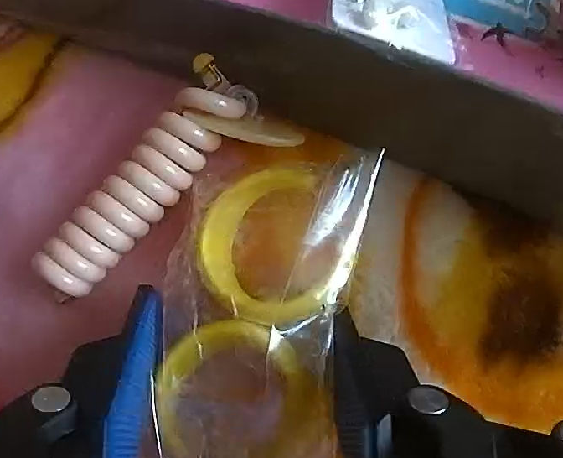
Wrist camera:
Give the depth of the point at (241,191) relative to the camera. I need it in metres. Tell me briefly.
I'd estimate 0.125 m.
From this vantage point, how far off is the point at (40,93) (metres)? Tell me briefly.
Its depth is about 0.170 m.
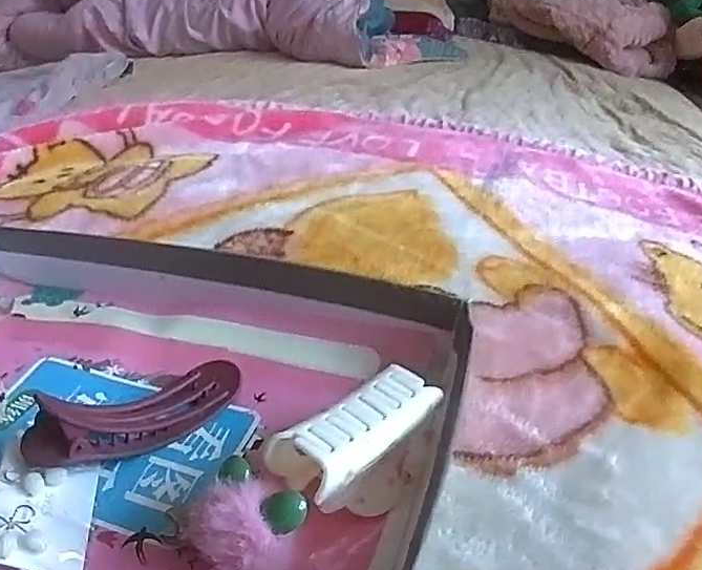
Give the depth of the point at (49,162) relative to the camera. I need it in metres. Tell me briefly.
I'd estimate 0.599 m.
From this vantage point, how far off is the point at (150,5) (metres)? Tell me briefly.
Its depth is about 1.308 m.
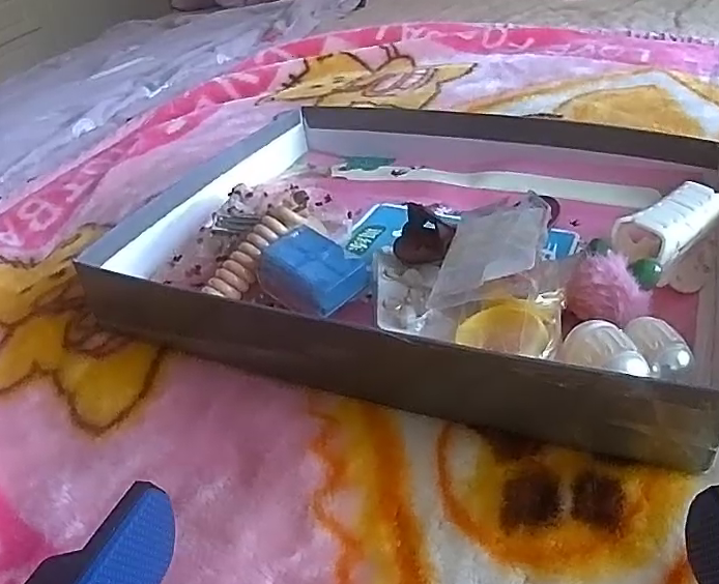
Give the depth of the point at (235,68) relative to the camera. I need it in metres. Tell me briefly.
I'd estimate 0.711 m.
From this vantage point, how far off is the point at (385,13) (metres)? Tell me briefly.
Its depth is about 1.122 m.
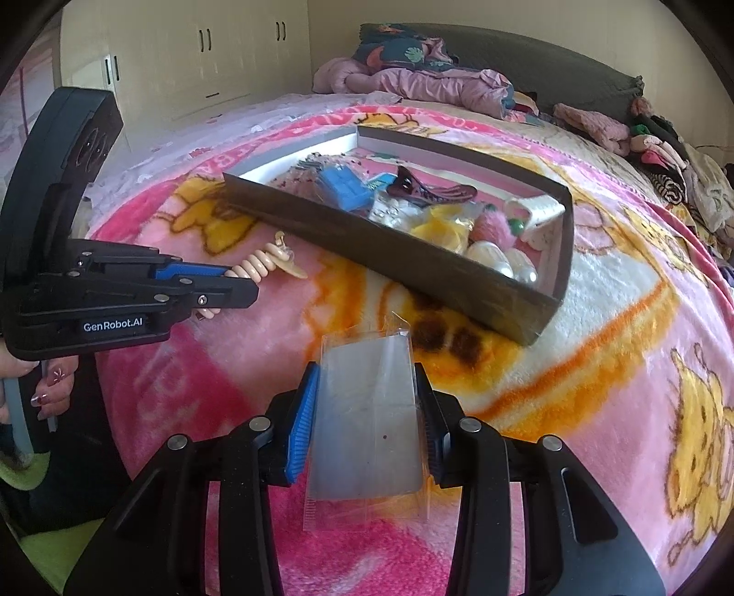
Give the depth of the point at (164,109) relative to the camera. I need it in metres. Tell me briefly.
I'd estimate 1.303 m.
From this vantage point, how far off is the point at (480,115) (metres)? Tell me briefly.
Its depth is about 0.884 m.
